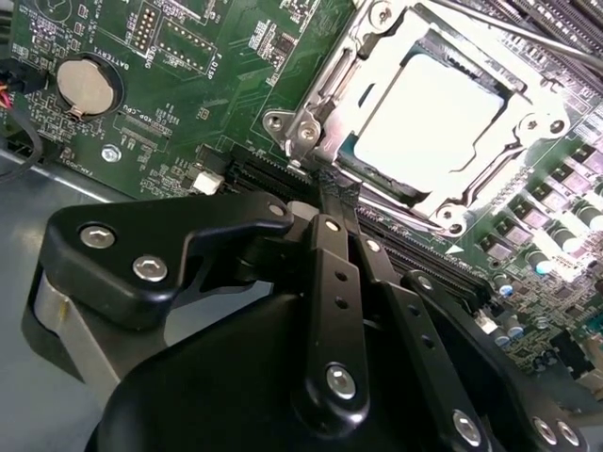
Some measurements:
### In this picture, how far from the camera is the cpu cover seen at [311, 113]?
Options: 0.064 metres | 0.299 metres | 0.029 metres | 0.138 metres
0.138 metres

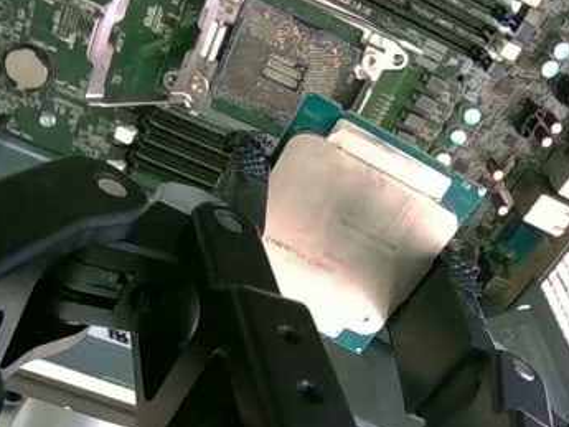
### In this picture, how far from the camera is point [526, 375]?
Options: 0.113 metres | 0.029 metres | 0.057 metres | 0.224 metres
0.113 metres

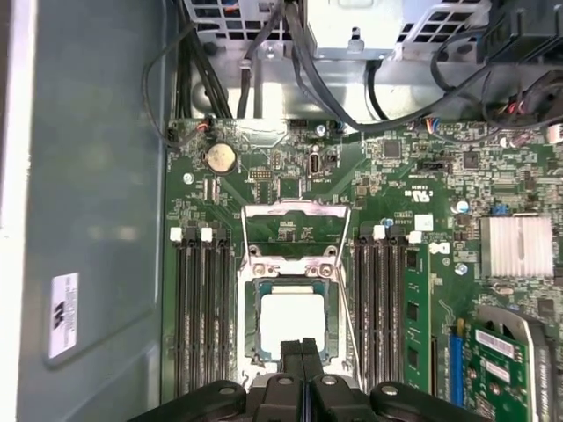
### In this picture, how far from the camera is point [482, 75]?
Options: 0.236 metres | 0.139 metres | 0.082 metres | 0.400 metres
0.236 metres

